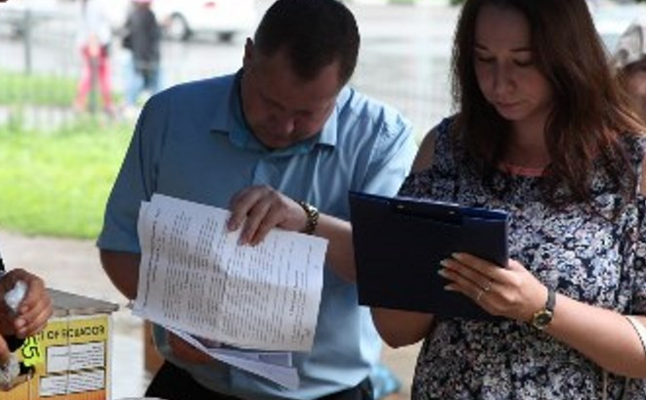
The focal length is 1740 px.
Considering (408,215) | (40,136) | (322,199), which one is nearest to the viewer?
(408,215)

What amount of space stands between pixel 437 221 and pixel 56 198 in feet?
39.9

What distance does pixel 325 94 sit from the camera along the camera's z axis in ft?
12.3

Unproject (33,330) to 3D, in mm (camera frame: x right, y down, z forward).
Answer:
(-511, 230, 3070)

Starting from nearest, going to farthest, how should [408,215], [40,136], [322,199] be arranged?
[408,215] → [322,199] → [40,136]

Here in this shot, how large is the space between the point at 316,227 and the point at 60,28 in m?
21.9

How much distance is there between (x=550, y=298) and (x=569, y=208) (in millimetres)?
235

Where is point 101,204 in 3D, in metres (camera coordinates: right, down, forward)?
(-1.92, 0.04, 15.03)

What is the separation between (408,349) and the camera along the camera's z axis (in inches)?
411

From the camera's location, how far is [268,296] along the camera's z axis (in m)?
3.61

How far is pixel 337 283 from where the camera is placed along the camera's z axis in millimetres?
3946

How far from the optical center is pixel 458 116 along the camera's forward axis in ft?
11.8

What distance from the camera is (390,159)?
156 inches

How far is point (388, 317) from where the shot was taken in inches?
139

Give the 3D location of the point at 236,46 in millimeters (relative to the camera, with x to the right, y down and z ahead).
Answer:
(-1490, -2629, 29806)

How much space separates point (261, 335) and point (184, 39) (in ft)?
88.2

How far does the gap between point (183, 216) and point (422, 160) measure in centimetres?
52

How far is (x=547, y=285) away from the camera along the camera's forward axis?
334cm

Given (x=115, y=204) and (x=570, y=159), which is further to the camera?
(x=115, y=204)

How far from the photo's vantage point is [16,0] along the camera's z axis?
87.4 ft

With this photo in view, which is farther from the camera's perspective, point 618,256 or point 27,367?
point 27,367

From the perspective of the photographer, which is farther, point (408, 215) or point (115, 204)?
point (115, 204)

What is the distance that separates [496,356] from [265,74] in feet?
2.71
